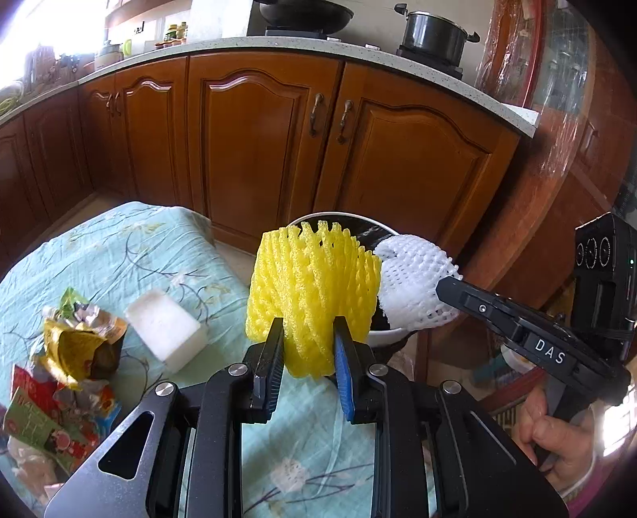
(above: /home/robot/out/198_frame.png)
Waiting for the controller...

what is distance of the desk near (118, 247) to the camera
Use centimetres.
about 27.4 cm
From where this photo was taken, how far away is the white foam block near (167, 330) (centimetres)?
about 18.1 cm
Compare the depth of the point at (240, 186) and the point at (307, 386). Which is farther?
the point at (240, 186)
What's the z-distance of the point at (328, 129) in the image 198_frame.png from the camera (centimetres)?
about 53.7 cm
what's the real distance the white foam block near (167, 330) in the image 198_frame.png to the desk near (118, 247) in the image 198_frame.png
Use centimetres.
about 19.1 cm
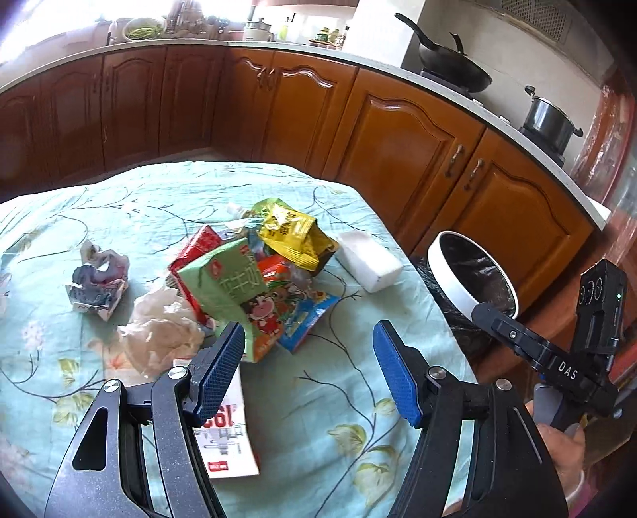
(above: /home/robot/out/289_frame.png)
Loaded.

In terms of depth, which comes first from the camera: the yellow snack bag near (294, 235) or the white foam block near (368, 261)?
the yellow snack bag
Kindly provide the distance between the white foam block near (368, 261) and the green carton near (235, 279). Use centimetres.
about 15.7 cm
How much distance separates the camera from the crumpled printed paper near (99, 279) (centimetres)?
about 15.3 cm
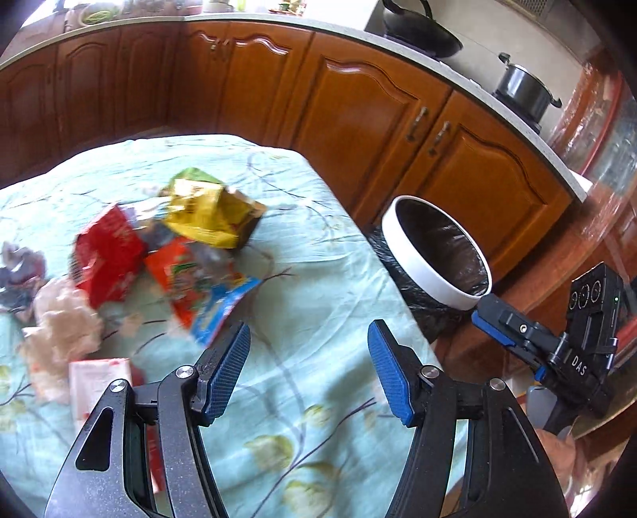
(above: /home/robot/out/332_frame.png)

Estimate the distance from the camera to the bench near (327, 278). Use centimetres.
about 24.2 cm
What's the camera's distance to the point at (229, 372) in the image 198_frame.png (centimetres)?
about 7.7 cm
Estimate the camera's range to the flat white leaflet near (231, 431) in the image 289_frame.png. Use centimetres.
about 12.2 cm
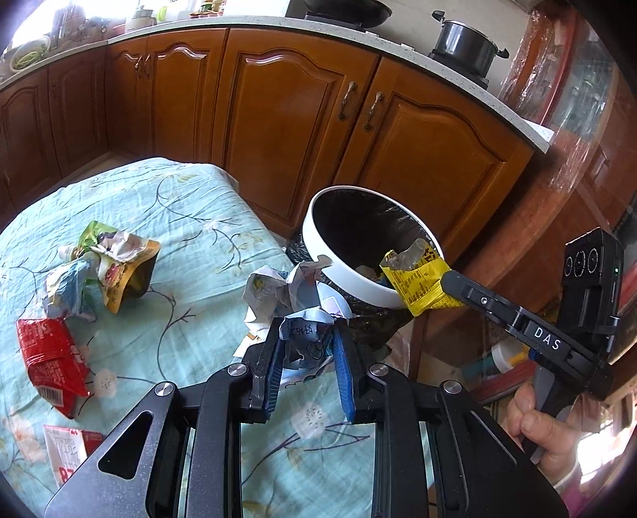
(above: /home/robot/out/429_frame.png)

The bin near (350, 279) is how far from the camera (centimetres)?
about 24.9 cm
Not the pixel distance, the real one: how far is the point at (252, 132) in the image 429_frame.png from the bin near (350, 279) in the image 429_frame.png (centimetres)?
about 64.3 cm
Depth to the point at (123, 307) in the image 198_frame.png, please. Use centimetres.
about 21.7 cm
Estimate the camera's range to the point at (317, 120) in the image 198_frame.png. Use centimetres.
about 52.3 cm
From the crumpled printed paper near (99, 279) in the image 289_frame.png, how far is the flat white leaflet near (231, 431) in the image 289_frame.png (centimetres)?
about 15.9 cm
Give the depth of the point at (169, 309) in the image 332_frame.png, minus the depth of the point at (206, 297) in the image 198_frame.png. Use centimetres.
-7.6 cm
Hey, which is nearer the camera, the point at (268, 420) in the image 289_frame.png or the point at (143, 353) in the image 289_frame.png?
the point at (143, 353) in the image 289_frame.png
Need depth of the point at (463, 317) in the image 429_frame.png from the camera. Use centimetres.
about 63.6 cm
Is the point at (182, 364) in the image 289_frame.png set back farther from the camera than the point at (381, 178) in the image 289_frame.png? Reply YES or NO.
NO
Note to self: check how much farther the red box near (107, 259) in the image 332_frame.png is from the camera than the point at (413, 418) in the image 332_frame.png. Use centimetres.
about 7.6 cm
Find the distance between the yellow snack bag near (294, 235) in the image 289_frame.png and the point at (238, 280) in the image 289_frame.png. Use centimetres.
about 7.4 cm
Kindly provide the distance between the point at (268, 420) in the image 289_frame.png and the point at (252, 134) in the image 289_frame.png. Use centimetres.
about 126.1 cm
